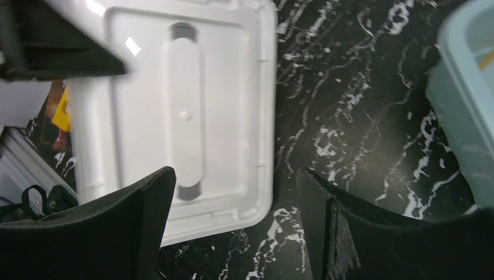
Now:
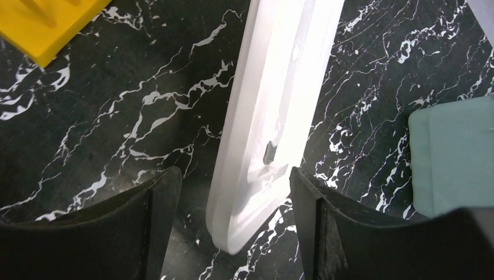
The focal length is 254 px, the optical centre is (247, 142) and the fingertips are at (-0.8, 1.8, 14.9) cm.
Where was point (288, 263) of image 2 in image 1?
[296, 273]
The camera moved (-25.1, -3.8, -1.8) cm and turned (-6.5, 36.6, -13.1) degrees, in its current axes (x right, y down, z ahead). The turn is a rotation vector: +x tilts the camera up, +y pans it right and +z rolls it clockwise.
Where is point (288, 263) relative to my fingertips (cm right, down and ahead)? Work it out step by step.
In image 1: (296, 273)
Lens distortion: small
Without the rotation = (296, 273) rotated by (6.5, -36.6, 13.1) degrees = (96, 240)
Disparity in x = 96 - 288 = -192 px
Pixels from centre = 96 - 247 = -151 px
Depth = (focal length * move right - pixels from centre * move ahead) / disparity = (254 * (-25.1) - (-151) * (-1.8)) / (-192) = (-6375.4 - 271.8) / (-192) = -6647.2 / (-192) = 34.6 cm
Right of the camera: about 5.7 cm
Down from the camera: about 16.7 cm
Offset = (right, down, depth) - fingertips = (5.7, 16.7, 34.6) - (-0.8, 1.8, 14.9) = (6.5, 14.9, 19.7) cm
Between the fingers? no
